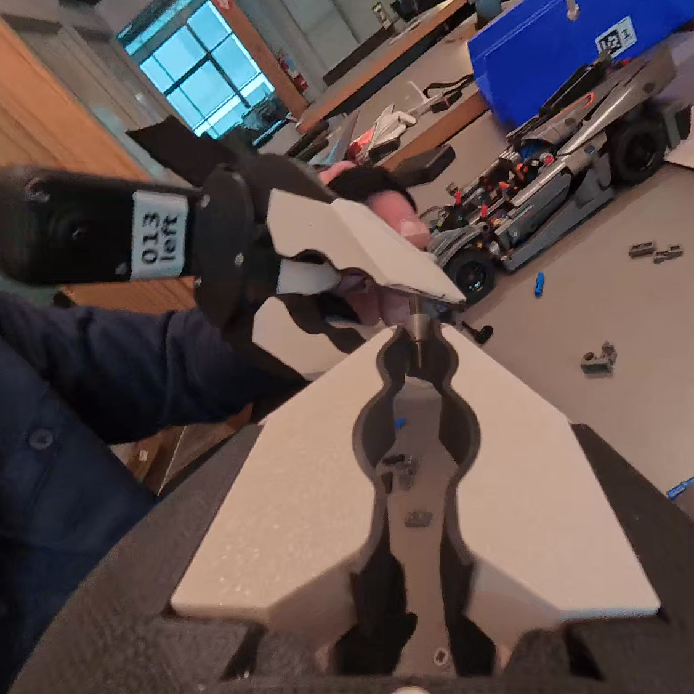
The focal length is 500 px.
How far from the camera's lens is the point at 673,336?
0.245 m

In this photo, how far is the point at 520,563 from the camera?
65mm

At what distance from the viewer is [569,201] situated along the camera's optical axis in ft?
1.235

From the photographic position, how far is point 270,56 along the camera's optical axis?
189.19 inches

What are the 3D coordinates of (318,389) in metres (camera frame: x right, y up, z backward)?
(-0.005, -0.009, -0.106)

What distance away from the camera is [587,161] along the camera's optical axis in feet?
1.190

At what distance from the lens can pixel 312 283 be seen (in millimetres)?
246

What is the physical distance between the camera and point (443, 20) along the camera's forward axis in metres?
1.783

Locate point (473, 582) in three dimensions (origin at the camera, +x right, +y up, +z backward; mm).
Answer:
(18, -34, -67)

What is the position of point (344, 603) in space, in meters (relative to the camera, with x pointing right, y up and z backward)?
(0.000, -0.036, -0.069)

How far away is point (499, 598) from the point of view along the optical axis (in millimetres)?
64

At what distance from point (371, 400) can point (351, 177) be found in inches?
6.01

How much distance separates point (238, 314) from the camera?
24.7 centimetres
